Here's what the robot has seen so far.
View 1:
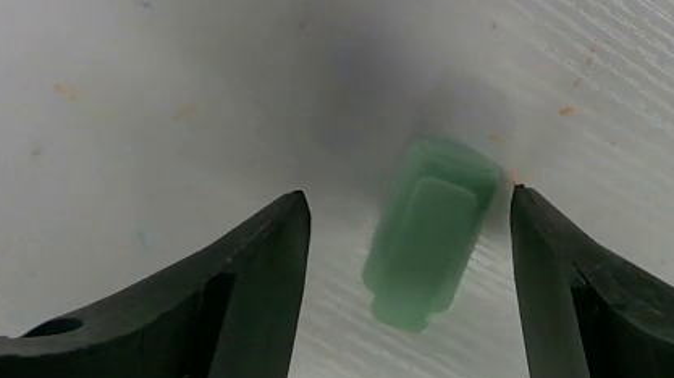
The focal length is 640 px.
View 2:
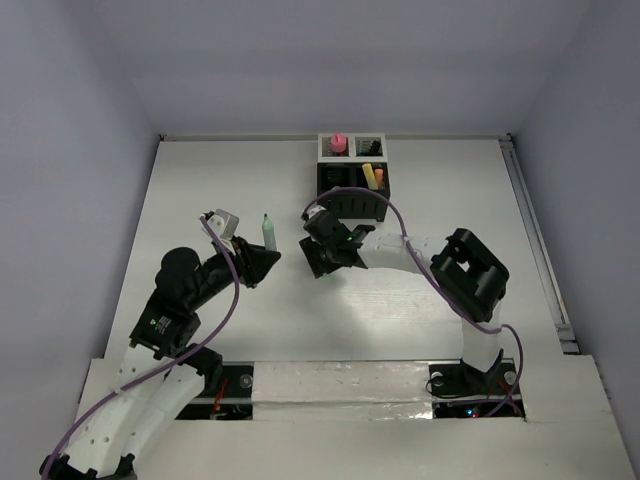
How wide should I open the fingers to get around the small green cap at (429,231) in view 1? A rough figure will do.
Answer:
25 mm
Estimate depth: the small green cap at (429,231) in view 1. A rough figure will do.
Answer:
159 mm
